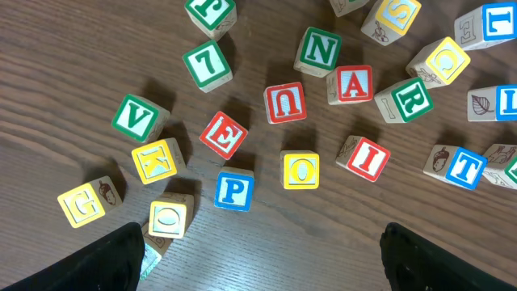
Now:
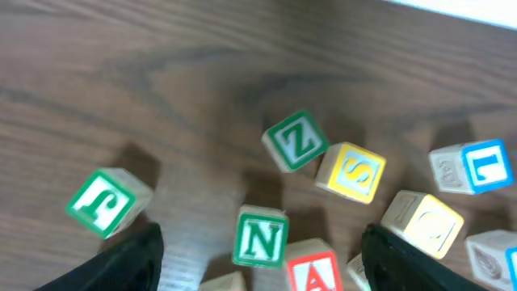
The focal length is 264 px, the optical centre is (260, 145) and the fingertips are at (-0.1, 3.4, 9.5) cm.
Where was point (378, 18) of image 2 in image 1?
out of view
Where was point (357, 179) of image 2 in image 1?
[397, 16]
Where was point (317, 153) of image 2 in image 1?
out of view
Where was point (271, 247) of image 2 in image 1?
[327, 55]
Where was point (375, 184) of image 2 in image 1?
[409, 23]
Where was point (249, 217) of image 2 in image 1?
[313, 32]
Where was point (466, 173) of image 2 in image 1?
[483, 24]
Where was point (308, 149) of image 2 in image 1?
out of view
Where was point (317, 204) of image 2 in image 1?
[359, 45]
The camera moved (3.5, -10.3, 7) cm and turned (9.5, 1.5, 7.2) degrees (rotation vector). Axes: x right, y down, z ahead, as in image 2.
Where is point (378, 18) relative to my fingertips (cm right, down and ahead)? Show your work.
In image 1: out of view, so can't triangulate
Depth ≈ 20.6 cm
Right of the camera = (x - centre x) * depth / focal length = (378 - 260) * 20.6 / 264 = 9.2 cm
Down from the camera = (y - centre y) * depth / focal length = (18 - 145) * 20.6 / 264 = -9.9 cm
Offset = (right, down, depth) - fingertips = (9.2, -9.9, 20.6) - (-0.1, 3.4, 9.5) = (9.3, -13.3, 11.1) cm
Is that point where the fingertips would close? no
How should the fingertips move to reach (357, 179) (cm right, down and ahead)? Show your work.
In image 1: (397, 16)
Lens distortion: small
With the camera's turn undone = (397, 16) rotated by (-9.5, -1.5, -7.2) degrees = (366, 54)
Disparity in y = 54 - 179 = -125 px
Pixels from centre = 54 - 145 = -91 px
Depth = (focal length * move down - pixels from centre * move ahead) / disparity = (264 * (-10.3) - (-91) * 7) / (-125) = (-2719.2 - (-637)) / (-125) = -2082.2 / (-125) = 16.7 cm
Right of the camera = (x - centre x) * depth / focal length = (357 - 260) * 16.7 / 264 = 6.1 cm
Down from the camera = (y - centre y) * depth / focal length = (179 - 145) * 16.7 / 264 = 2.2 cm
Offset = (right, down, depth) - fingertips = (6.1, 2.2, 16.7) - (-0.1, 3.4, 9.5) = (6.2, -1.2, 7.2) cm
Is that point where the fingertips would close? no
